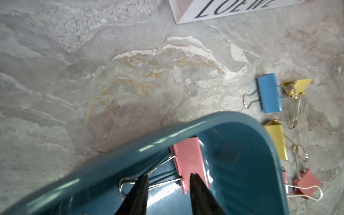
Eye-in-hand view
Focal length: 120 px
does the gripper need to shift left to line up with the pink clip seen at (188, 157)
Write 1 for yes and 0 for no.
0

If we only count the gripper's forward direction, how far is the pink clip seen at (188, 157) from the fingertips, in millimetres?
19 millimetres

